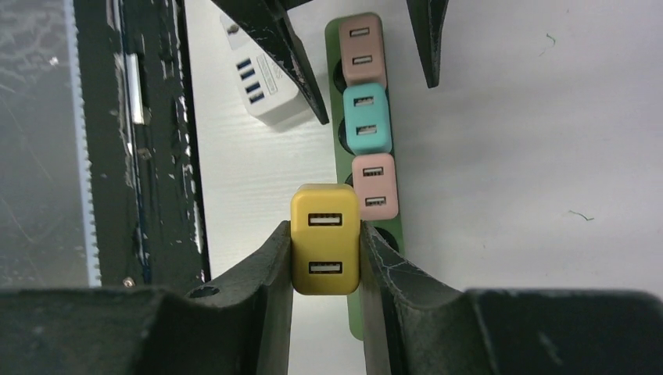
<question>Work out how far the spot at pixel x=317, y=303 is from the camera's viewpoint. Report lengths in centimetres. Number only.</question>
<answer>28.7</answer>
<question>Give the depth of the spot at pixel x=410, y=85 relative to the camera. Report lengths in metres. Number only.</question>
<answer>0.277</answer>
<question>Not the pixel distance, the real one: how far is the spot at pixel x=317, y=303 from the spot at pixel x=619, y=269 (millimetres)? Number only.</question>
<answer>227</answer>
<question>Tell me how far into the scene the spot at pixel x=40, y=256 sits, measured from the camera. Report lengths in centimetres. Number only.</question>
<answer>34.7</answer>
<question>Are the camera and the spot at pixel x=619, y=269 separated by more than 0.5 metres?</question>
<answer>No</answer>
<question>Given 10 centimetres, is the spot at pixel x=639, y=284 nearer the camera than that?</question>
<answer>No</answer>
